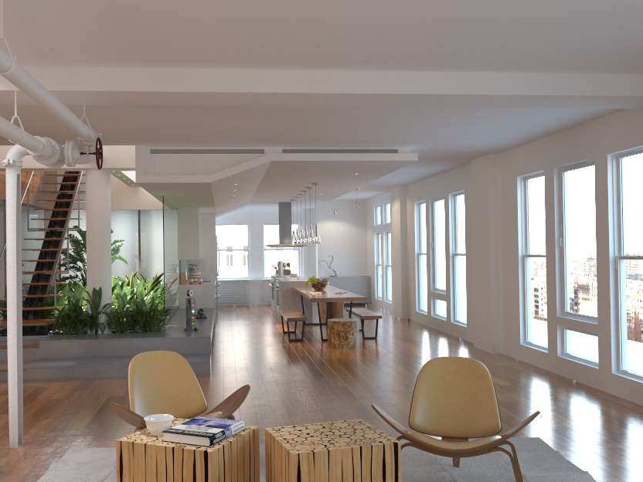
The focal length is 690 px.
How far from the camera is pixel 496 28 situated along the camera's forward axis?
426 cm

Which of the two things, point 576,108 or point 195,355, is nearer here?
point 576,108

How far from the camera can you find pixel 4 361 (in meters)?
8.24

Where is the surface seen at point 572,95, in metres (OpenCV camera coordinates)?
(1.96, -1.14, 5.43)

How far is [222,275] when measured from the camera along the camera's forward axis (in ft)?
59.2

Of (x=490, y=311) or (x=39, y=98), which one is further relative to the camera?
(x=490, y=311)

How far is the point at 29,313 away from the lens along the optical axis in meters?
9.57

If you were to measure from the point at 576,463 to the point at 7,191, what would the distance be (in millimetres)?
4476

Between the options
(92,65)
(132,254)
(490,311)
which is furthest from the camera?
(132,254)

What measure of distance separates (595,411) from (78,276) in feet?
29.5

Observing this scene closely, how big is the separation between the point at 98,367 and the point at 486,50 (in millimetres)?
5557

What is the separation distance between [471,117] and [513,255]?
2.83m

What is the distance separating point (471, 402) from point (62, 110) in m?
3.27

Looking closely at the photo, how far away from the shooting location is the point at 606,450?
4916mm

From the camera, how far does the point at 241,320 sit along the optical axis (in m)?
14.0

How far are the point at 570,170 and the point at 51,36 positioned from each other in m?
5.60

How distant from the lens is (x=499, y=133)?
25.2ft

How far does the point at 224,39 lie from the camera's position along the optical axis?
4334mm

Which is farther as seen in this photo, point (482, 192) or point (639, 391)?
point (482, 192)

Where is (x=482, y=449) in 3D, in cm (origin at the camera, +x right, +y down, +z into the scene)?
(90, 116, 385)

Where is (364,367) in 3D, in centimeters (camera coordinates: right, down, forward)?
(52, 154, 839)

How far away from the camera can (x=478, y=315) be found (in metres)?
9.85

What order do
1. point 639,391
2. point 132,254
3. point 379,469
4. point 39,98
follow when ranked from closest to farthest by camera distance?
point 379,469
point 39,98
point 639,391
point 132,254
